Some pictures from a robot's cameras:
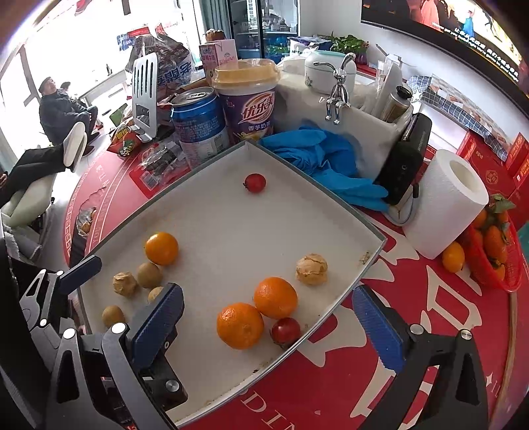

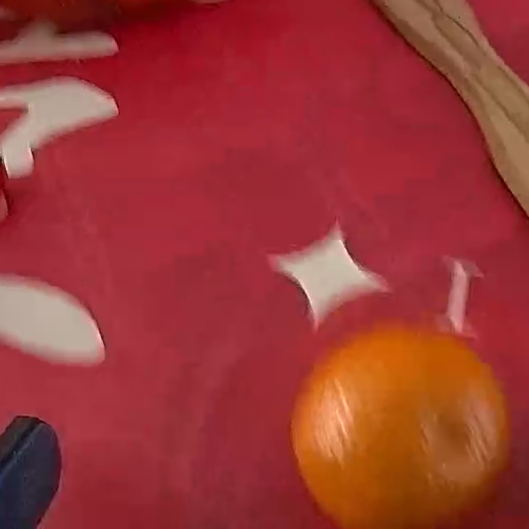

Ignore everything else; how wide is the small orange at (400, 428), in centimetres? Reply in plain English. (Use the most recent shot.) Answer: About 4 cm, judging by the image.
